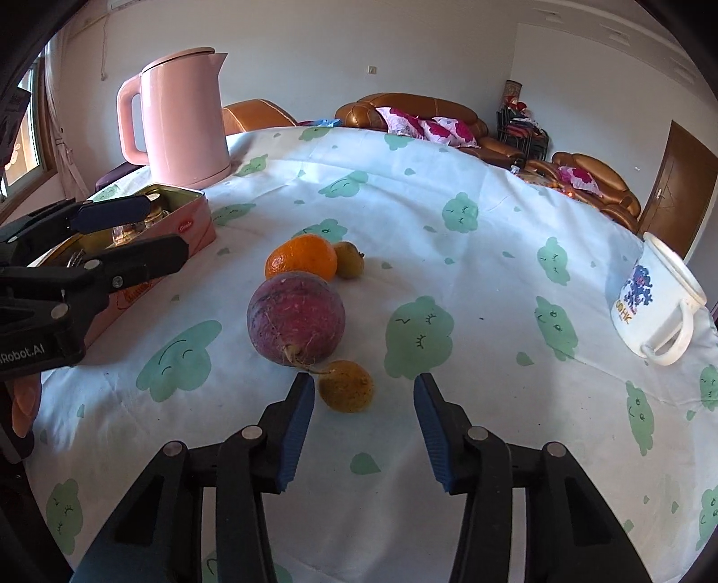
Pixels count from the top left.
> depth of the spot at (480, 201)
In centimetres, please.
approx. 28.7 centimetres
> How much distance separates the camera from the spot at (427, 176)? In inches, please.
approx. 12.1 inches
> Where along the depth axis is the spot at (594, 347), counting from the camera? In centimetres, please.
approx. 17.0 centimetres
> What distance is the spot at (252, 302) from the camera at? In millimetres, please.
approx. 130 millimetres
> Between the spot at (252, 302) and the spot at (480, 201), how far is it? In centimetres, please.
approx. 27.9 centimetres
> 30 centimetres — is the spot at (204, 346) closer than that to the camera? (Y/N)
Y
